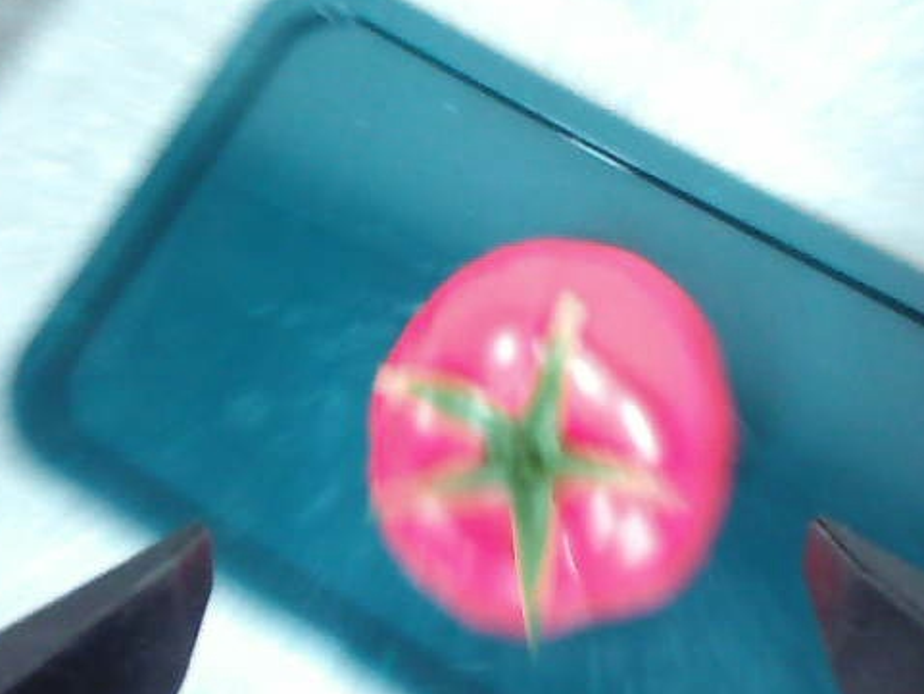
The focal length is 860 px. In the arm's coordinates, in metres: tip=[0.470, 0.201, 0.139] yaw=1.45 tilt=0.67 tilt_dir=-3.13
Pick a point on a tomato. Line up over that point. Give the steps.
Tomato: at (546, 437)
Going straight down, the gripper lands at: (530, 560)
Offset right in the image ≈ 0.003 m
Offset up in the image ≈ 0.022 m
Image right, in the arm's axes = (cos(yaw), sin(yaw)) = (cos(1.45), sin(1.45)) = (0.121, 0.993)
Image up, in the arm's axes = (-sin(yaw), cos(yaw)) = (-0.993, 0.121)
Move = offset right * image right + offset up * image up = 0.003 * (0.121, 0.993) + 0.022 * (-0.993, 0.121) = (-0.021, 0.006) m
Goal = tip + move = (0.470, 0.201) + (-0.021, 0.006) = (0.449, 0.207) m
Distance to move = sqrt((-0.021)^2 + 0.006^2) = 0.022 m
Lined up to begin with (within 0.02 m)? 0.022 >= 0.02, so no
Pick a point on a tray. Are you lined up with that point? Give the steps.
Tray: at (225, 266)
Going straight down, the gripper lands at: (530, 560)
Offset right in the image ≈ -0.086 m
Offset up in the image ≈ 0.079 m
Image right, in the arm's axes = (cos(yaw), sin(yaw)) = (cos(1.45), sin(1.45)) = (0.121, 0.993)
Image up, in the arm's axes = (-sin(yaw), cos(yaw)) = (-0.993, 0.121)
Move = offset right * image right + offset up * image up = -0.086 * (0.121, 0.993) + 0.079 * (-0.993, 0.121) = (-0.089, -0.076) m
Goal = tip + move = (0.470, 0.201) + (-0.089, -0.076) = (0.381, 0.125) m
Distance to move = sqrt((-0.089)^2 + (-0.076)^2) = 0.117 m
Lined up (within 0.02 m)? 0.117 >= 0.02, so no
